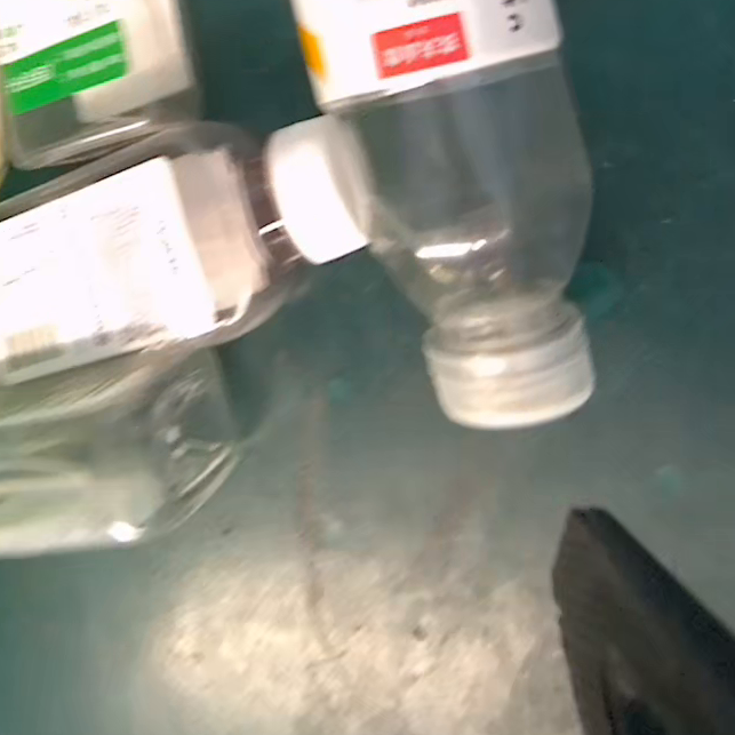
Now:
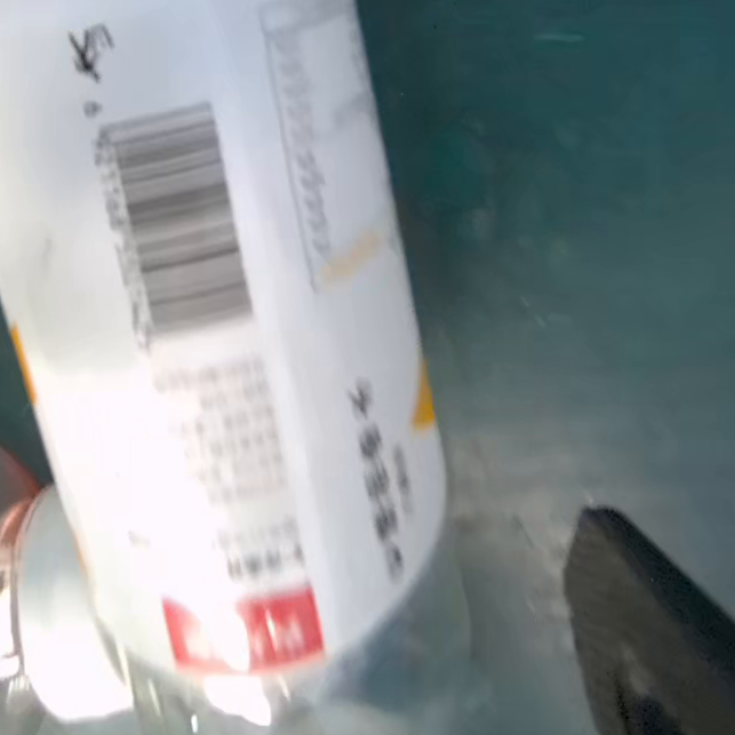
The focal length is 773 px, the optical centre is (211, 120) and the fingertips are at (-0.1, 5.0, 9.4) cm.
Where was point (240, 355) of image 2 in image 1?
out of view
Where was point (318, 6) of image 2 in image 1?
out of view
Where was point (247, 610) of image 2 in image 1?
[421, 28]
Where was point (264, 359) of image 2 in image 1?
out of view
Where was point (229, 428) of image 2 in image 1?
out of view
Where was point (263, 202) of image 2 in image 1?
out of view
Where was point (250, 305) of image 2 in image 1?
out of view
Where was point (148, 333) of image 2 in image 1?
out of view
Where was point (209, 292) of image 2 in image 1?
out of view
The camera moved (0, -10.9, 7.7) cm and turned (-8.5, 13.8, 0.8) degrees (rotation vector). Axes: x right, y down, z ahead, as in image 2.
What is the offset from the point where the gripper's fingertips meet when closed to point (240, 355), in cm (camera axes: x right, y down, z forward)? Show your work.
Same point in image 1: out of view, so can't triangulate
Depth ≈ 9.9 cm
Right of the camera ≈ 0.4 cm
Down from the camera ≈ 2.8 cm
Offset = (right, down, depth) - fingertips = (0.4, 2.8, 9.9) - (-0.1, 5.0, 9.4) = (0.5, -2.2, 0.5) cm
Would closing now pinch that exact spot? maybe
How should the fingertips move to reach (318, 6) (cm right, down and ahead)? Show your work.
Same point in image 1: out of view, so can't triangulate
Depth ≈ 10.4 cm
Right of the camera = (x - centre x) * depth / focal length = (318 - 211) * 10.4 / 773 = 1.4 cm
Down from the camera = (y - centre y) * depth / focal length = (6 - 120) * 10.4 / 773 = -1.5 cm
Offset = (right, down, depth) - fingertips = (1.4, -1.5, 10.4) - (-0.1, 5.0, 9.4) = (1.5, -6.5, 1.0) cm
Would closing now pinch that exact spot? no
